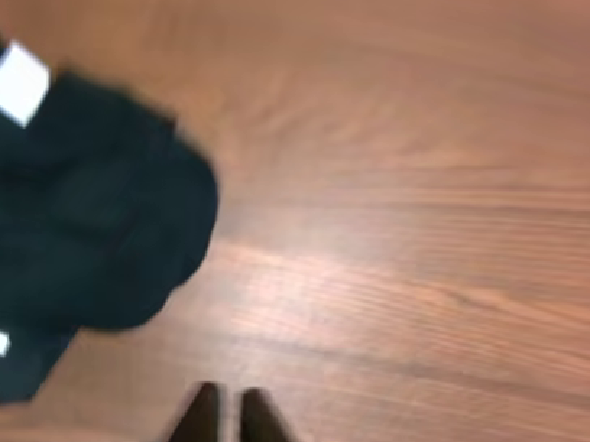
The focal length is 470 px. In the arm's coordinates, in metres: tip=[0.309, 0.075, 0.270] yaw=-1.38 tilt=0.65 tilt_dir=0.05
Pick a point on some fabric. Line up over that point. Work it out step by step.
Fabric: at (31, 228)
Going straight down, the gripper lands at: (191, 348)
Gap right in the image ~ -0.109 m
Gap up in the image ~ 0.078 m
Image right, in the arm's axes = (cos(yaw), sin(yaw)) = (cos(-1.38), sin(-1.38)) = (0.190, -0.982)
Image up, in the arm's axes = (-sin(yaw), cos(yaw)) = (0.982, 0.190)
Move = gap right * image right + gap up * image up = -0.109 * (0.190, -0.982) + 0.078 * (0.982, 0.190) = (0.056, 0.122) m
Target = tip + move = (0.309, 0.075) + (0.056, 0.122) = (0.365, 0.197) m
Length of the move = sqrt(0.056**2 + 0.122**2) = 0.134 m
Lined up to begin with (within 0.02 m)? 0.134 >= 0.02, so no
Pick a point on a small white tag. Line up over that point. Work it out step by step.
Small white tag: at (18, 81)
Going straight down, the gripper lands at: (191, 348)
Gap right in the image ~ -0.112 m
Gap up in the image ~ 0.159 m
Image right, in the arm's axes = (cos(yaw), sin(yaw)) = (cos(-1.38), sin(-1.38)) = (0.190, -0.982)
Image up, in the arm's axes = (-sin(yaw), cos(yaw)) = (0.982, 0.190)
Move = gap right * image right + gap up * image up = -0.112 * (0.190, -0.982) + 0.159 * (0.982, 0.190) = (0.135, 0.140) m
Target = tip + move = (0.309, 0.075) + (0.135, 0.140) = (0.444, 0.215) m
Length of the move = sqrt(0.135**2 + 0.140**2) = 0.194 m
Lined up to begin with (within 0.02 m)? 0.194 >= 0.02, so no
